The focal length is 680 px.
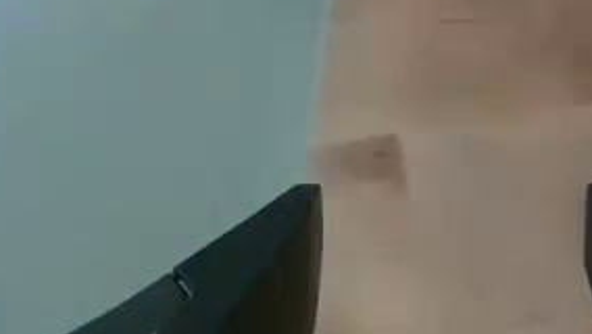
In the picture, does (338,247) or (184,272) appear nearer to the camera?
(184,272)

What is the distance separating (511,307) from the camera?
0.380 feet

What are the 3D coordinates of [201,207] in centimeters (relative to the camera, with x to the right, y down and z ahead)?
(-2.3, 1.0, 18.1)

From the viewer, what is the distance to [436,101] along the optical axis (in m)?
0.116

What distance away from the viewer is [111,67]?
18.6 centimetres

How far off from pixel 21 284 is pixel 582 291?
0.160 metres

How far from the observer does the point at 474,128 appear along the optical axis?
0.112 metres

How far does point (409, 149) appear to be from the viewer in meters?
0.122

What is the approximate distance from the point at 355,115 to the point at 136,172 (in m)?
0.080

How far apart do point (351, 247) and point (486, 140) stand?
0.128 feet

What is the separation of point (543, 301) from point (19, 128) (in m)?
0.154

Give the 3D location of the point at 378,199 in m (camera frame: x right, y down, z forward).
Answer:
(0.016, 0.006, 0.130)

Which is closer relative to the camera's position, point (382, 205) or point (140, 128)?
point (382, 205)

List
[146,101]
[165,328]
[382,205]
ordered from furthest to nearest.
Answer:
[146,101] → [382,205] → [165,328]

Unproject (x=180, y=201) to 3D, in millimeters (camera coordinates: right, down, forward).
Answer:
(-29, 8, 183)

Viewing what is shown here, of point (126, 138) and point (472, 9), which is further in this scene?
point (126, 138)

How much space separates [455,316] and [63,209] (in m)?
0.121

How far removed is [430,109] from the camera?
117 millimetres

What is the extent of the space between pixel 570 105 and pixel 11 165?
0.532 ft

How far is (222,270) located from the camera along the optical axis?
78 mm

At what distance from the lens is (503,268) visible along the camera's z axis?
0.115 meters

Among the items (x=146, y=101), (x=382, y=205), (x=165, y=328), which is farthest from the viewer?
(x=146, y=101)

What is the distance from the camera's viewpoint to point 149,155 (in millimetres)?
185
